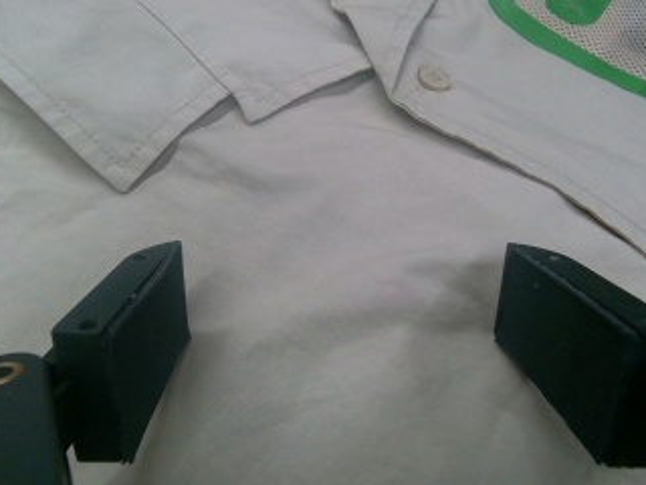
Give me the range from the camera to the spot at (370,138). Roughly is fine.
In this image, the depth of the spot at (370,138) is roughly 12 centimeters.
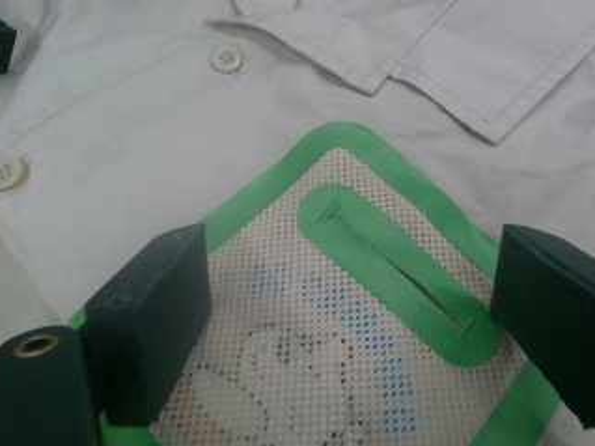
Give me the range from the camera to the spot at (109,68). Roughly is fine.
In this image, the depth of the spot at (109,68) is roughly 14 centimeters.
